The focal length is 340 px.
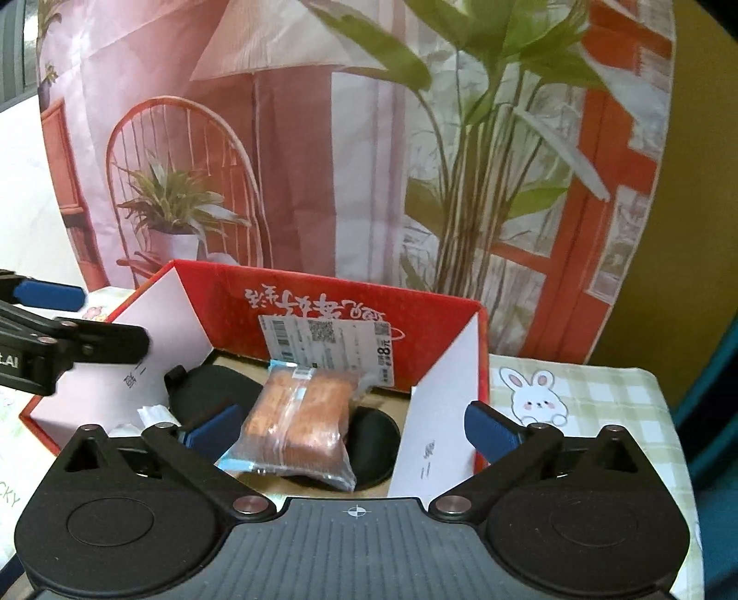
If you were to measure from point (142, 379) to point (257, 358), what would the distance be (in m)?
0.128

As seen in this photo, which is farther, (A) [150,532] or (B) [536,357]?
(B) [536,357]

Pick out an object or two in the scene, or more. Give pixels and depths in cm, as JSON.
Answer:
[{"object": "checked cloth", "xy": [600, 406], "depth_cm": 32.1}, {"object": "red box", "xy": [323, 296], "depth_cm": 29.3}]

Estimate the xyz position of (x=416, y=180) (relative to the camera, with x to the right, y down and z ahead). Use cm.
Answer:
(7.1, -16.6, 37.4)

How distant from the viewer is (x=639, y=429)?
0.938 feet

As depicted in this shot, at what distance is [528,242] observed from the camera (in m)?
0.361

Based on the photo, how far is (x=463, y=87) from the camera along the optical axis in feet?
0.938

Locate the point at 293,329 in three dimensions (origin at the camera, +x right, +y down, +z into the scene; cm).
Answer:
(-5.8, 0.6, 32.3)

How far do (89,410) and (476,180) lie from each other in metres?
0.444

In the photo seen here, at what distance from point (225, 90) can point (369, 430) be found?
1.497ft

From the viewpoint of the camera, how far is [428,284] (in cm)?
45.2

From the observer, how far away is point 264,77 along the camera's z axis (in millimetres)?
342

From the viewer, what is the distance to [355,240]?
45.5 cm

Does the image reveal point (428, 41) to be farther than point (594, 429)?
No

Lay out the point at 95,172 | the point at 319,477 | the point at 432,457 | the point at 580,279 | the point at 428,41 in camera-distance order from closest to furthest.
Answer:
the point at 432,457 → the point at 319,477 → the point at 428,41 → the point at 580,279 → the point at 95,172

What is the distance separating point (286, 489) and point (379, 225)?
32.4 cm

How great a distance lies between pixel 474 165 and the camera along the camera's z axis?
33.4cm

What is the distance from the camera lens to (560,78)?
0.238m
